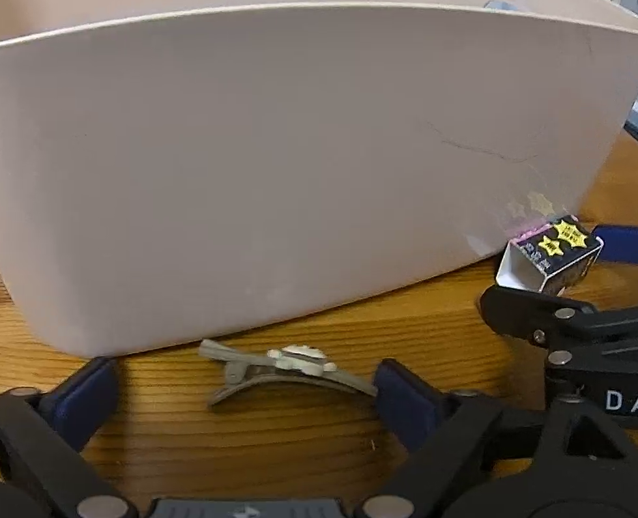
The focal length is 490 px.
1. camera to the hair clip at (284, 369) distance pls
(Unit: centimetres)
Roughly 15.5 cm.
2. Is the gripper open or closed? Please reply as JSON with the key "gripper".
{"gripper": "open"}
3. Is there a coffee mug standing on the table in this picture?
No, there isn't.
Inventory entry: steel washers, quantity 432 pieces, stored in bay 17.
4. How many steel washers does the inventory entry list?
The entry lists 432 pieces.
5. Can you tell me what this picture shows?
A robot gripper's two dark fingers reach around a hair clip on a wooden surface, with a large pale bin behind it and a small black box with yellow stars to the right.
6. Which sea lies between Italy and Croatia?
The Adriatic Sea.
